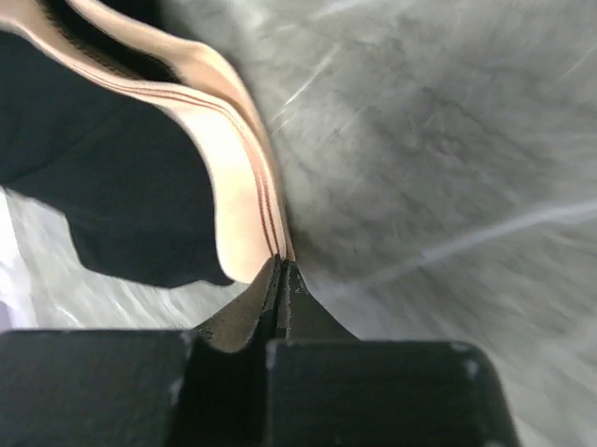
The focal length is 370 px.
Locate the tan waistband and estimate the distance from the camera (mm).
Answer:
(238, 185), 165 mm

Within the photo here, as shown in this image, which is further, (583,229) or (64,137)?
(64,137)

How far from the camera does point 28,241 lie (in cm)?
41.9

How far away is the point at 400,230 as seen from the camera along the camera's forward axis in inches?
5.01

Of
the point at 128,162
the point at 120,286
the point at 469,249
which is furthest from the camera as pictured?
the point at 120,286

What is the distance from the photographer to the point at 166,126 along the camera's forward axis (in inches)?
7.16

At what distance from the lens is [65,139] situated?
21.1 centimetres

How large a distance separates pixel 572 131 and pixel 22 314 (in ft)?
1.825

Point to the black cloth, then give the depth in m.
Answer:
(111,185), 0.212 m

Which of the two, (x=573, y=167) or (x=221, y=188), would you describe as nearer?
(x=573, y=167)

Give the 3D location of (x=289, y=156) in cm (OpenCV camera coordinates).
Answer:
(-0.3, -2.7, 15.0)

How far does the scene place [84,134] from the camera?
206 millimetres

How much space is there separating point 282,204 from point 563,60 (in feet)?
0.337

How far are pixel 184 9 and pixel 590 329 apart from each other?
7.68 inches

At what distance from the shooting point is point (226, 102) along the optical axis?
0.152 metres

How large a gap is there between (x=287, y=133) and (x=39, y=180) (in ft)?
0.588

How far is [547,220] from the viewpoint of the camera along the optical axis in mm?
99

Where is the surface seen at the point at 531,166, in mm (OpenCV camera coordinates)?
(63, -15, 99)

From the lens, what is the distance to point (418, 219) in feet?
0.400
